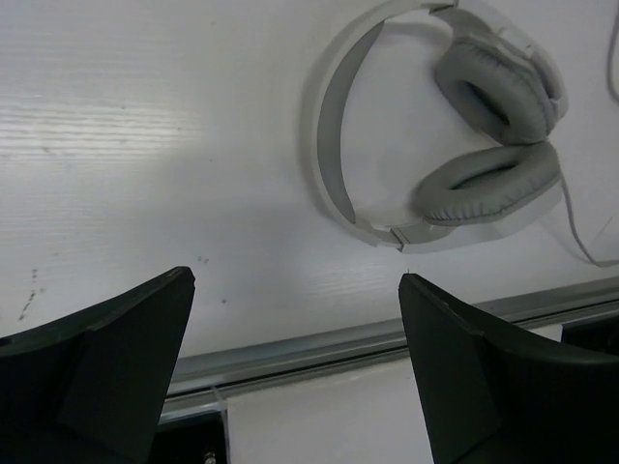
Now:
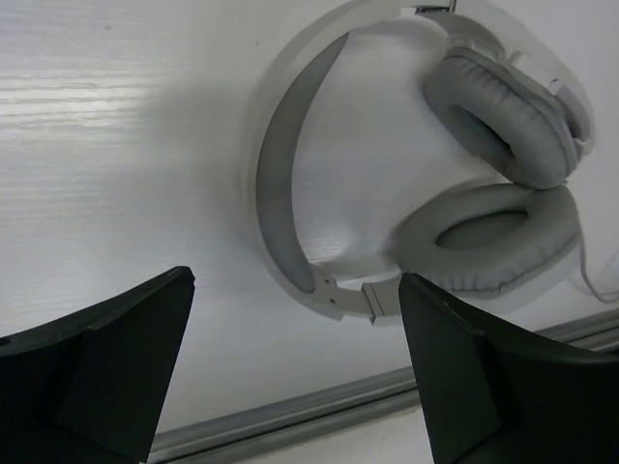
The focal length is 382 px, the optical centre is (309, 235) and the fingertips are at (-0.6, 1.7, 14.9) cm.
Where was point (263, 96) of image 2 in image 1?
[316, 80]
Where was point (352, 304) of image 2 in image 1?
[386, 237]
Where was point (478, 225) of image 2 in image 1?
[481, 178]
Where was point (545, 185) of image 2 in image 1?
[532, 138]
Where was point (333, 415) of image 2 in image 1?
[367, 354]
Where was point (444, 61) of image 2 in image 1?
[450, 49]
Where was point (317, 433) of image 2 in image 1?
[354, 366]
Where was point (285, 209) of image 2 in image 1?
[335, 160]
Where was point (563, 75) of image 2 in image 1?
[534, 44]
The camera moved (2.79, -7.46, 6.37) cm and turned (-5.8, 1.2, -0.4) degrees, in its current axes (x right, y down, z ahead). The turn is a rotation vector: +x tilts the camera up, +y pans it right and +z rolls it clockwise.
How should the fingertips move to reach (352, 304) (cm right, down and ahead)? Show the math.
Match in image 1: (386, 237)
Lens distortion: small
Without the rotation = (386, 237) rotated by (5.8, -1.2, 0.4) degrees = (378, 199)
Disparity in y = 199 - 304 = -105 px
Pixels from centre = 199 - 235 = -36 px
Depth = (focal length · move down - pixels from centre · move ahead) / disparity = (382 · (-7.46) - (-36) · 6.37) / (-105) = (-2849.72 - (-229.32)) / (-105) = -2620.4 / (-105) = 25.0 cm
Right of the camera = (x - centre x) · depth / focal length = (352 - 309) · 25.0 / 382 = 2.8 cm
Down from the camera = (y - centre y) · depth / focal length = (304 - 235) · 25.0 / 382 = 4.5 cm
From the fingertips = (right, down, depth) - fingertips = (2.8, 4.5, 25.0) - (-0.6, 1.7, 14.9) = (3.4, 2.8, 10.1) cm
Between the fingers? no
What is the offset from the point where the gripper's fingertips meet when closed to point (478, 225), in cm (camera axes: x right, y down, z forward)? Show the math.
Match in image 1: (481, 178)
Lens distortion: small
Without the rotation = (481, 178) rotated by (5.8, -1.2, 0.4) degrees = (475, 140)
Disparity in y = 140 - 225 = -85 px
Pixels from centre = 140 - 235 = -95 px
Depth = (focal length · move down - pixels from centre · move ahead) / disparity = (382 · (-7.46) - (-95) · 6.37) / (-85) = (-2849.72 - (-605.15)) / (-85) = -2244.57 / (-85) = 26.4 cm
Right of the camera = (x - centre x) · depth / focal length = (478 - 309) · 26.4 / 382 = 11.7 cm
Down from the camera = (y - centre y) · depth / focal length = (225 - 235) · 26.4 / 382 = -0.7 cm
From the fingertips = (right, down, depth) - fingertips = (11.7, -0.7, 26.4) - (-0.6, 1.7, 14.9) = (12.3, -2.4, 11.5) cm
Between the fingers? no
